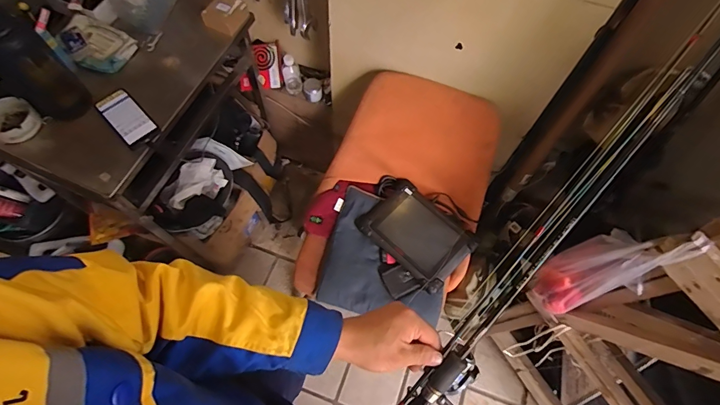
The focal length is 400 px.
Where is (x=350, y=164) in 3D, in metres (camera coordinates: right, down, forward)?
(-0.029, -0.119, 1.241)

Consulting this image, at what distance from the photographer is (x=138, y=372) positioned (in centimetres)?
27.0

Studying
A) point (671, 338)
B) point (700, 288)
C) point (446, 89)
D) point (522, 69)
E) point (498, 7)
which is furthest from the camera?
point (446, 89)

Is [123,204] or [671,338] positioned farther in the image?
[123,204]

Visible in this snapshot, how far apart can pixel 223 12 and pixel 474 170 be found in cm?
80.2

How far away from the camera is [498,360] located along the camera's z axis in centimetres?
150.6

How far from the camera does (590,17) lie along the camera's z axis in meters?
0.791

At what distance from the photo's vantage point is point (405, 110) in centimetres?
113.0

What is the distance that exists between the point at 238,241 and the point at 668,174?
4.652ft

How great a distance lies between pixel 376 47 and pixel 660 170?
3.006 feet

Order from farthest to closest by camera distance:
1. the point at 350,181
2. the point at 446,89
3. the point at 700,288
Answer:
the point at 350,181 → the point at 446,89 → the point at 700,288

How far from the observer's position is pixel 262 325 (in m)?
0.434

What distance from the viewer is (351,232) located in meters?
1.229

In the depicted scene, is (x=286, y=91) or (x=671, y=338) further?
(x=286, y=91)

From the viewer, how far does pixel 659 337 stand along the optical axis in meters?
0.760

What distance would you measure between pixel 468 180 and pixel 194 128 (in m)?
0.790

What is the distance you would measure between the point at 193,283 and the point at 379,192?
34.02 inches

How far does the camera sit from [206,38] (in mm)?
1047

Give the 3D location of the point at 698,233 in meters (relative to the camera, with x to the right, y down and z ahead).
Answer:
(0.533, 0.049, 0.625)

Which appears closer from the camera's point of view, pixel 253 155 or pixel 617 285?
pixel 617 285

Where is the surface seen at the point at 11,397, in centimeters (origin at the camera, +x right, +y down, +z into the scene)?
(-17.8, 10.0, 20.3)

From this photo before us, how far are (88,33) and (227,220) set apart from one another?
25.99 inches

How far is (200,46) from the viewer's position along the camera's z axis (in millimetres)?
1060
